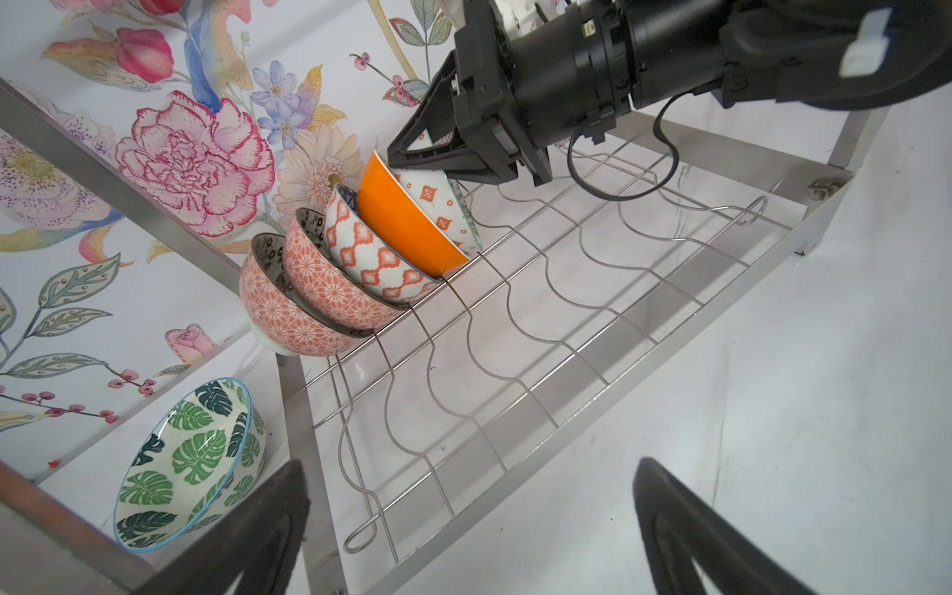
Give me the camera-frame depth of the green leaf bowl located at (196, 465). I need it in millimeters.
311 mm.
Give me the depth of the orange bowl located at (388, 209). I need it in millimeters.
235 mm.
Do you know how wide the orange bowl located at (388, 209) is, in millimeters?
36 mm.
